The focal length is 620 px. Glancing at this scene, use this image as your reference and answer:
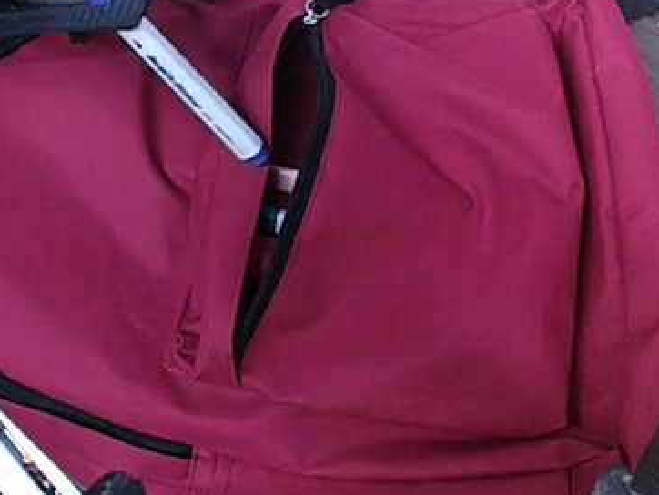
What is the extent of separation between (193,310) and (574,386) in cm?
18.3

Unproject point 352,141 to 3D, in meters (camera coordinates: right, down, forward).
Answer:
(0.010, -0.048, 0.276)

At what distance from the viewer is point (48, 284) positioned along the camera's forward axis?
0.284m

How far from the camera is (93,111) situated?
31.6 centimetres

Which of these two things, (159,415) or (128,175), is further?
(128,175)

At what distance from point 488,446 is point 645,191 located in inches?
5.50

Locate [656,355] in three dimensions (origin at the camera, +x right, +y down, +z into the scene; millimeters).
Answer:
(145, 52, 248)

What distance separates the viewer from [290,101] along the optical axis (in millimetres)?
306

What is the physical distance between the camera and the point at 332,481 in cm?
26.4

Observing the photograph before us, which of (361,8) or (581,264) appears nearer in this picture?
(581,264)

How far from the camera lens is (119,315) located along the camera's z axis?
0.943 feet

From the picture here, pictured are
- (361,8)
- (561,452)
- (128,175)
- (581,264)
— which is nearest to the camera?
(561,452)

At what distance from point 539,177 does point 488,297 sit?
0.225ft

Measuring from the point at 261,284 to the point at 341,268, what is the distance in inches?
1.48

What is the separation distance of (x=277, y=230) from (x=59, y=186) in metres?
0.125

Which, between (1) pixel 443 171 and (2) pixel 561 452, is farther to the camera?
(1) pixel 443 171

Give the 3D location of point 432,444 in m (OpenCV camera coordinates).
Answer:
(0.045, 0.089, 0.264)

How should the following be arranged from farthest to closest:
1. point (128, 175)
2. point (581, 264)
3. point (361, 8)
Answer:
point (361, 8), point (128, 175), point (581, 264)

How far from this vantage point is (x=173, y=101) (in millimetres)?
334

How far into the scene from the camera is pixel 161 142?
32.2 centimetres

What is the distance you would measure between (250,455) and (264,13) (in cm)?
24.0

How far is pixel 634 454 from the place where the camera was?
0.771 feet

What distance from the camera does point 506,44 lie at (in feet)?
1.021
